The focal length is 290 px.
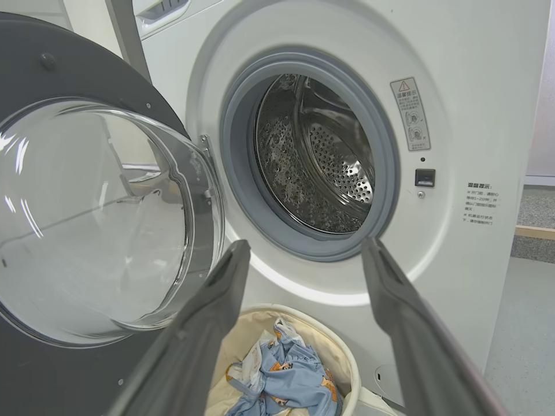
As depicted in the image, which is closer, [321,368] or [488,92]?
[488,92]

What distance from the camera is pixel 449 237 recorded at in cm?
32.1

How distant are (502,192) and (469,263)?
9.5cm

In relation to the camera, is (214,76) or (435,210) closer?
(435,210)

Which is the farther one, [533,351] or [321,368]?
[533,351]

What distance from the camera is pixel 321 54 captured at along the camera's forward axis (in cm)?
35.5

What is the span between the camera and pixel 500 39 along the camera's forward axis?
224 millimetres

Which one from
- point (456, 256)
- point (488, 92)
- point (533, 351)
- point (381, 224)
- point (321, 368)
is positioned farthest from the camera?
point (533, 351)

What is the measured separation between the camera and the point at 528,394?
0.496 metres

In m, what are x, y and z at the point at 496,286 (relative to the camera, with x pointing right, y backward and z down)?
(0.256, -0.307, 0.093)

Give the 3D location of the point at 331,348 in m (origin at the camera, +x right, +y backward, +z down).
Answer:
(0.092, -0.479, 0.239)

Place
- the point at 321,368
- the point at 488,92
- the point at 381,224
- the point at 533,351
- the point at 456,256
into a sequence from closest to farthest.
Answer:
the point at 488,92
the point at 456,256
the point at 381,224
the point at 321,368
the point at 533,351

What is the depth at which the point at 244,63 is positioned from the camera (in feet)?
1.427

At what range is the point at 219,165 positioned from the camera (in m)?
0.578

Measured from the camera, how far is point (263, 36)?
394mm

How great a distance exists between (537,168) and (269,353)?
3.851ft

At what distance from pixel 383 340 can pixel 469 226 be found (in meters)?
0.259

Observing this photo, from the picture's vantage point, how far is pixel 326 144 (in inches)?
30.76

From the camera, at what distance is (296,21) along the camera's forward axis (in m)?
0.354

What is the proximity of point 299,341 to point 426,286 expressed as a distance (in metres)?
0.248

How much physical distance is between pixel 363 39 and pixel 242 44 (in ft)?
0.626

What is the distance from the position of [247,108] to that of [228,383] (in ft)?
1.601

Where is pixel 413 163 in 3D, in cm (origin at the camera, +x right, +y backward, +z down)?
(16.5, -33.3, -5.5)
